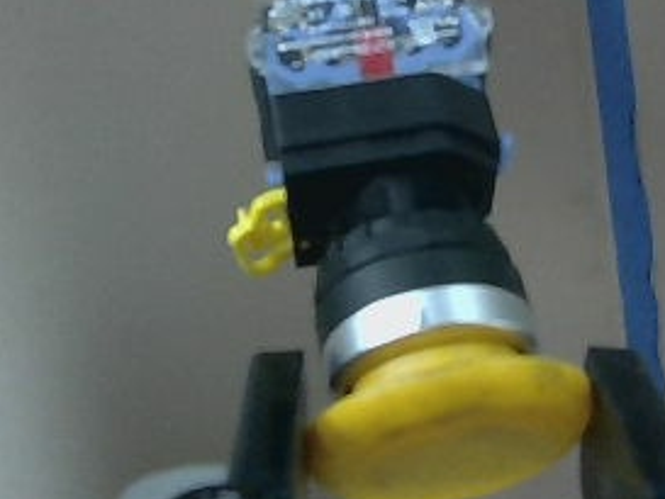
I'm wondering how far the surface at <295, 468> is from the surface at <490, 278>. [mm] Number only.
38
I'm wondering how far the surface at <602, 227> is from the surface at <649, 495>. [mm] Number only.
178
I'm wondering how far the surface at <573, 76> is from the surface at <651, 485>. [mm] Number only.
181
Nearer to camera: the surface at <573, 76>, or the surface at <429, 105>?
surface at <429, 105>
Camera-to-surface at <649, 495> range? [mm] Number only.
116
